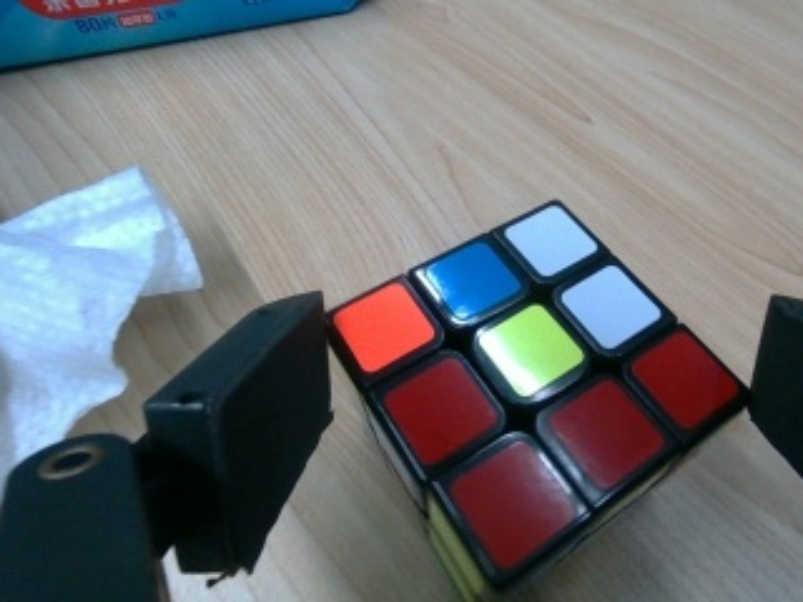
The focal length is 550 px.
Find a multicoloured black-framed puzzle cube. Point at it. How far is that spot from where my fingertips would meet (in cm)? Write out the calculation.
Where the fingertips would meet: at (529, 343), depth ~ 11.2 cm
Multicoloured black-framed puzzle cube: at (540, 382), depth ~ 9.0 cm
Forward = object depth - fingertip depth = 9.0 - 11.2 = -2.2 cm
Right of the fingertips ~ 0.0 cm
Down from the fingertips ~ 0.5 cm
Straight-line distance = sqrt(forward**2 + right**2 + down**2) = sqrt((-2.2)**2 + 0.0**2 + 0.5**2) = 2.3 cm
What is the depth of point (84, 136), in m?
0.199
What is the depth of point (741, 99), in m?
0.230
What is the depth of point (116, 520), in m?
0.052
